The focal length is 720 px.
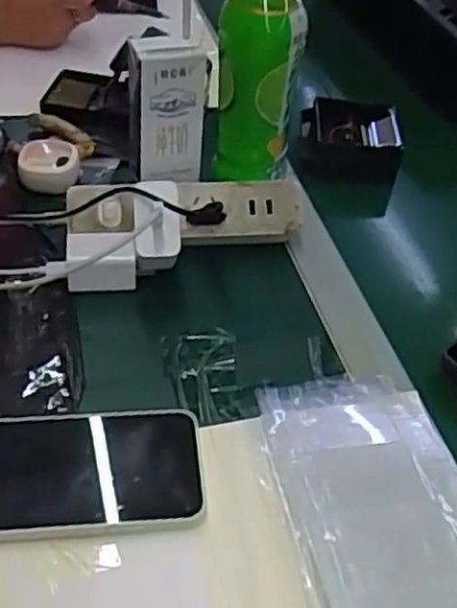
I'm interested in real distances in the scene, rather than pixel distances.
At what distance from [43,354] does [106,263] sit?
79 mm

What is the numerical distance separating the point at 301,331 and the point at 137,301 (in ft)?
0.41

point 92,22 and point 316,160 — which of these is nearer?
point 316,160

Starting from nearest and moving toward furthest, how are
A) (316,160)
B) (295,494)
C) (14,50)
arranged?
(295,494)
(316,160)
(14,50)

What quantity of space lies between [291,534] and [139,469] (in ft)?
0.32

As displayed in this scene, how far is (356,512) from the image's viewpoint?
40.0 cm

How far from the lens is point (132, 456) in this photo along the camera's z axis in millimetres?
434

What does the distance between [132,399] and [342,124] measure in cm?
36.5

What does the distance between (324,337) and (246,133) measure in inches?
6.79

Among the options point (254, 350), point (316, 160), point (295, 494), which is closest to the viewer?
point (295, 494)

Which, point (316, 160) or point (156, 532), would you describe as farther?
point (316, 160)

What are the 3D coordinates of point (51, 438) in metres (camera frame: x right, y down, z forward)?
(-0.108, 0.082, 0.438)

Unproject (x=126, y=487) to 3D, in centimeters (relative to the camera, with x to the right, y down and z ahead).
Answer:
(-6.0, 10.7, 42.0)

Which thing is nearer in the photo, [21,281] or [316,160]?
[21,281]

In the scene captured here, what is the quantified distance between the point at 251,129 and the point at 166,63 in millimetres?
83

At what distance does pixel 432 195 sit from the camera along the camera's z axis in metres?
0.76

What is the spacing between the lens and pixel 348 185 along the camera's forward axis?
2.180ft

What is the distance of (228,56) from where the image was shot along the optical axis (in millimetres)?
520

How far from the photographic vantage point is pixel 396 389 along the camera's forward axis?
47.9 centimetres

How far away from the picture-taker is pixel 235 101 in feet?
1.80

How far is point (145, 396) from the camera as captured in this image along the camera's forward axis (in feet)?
1.53

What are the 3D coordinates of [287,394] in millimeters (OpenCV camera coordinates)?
(39, 60, 480)

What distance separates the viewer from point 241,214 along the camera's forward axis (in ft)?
1.83
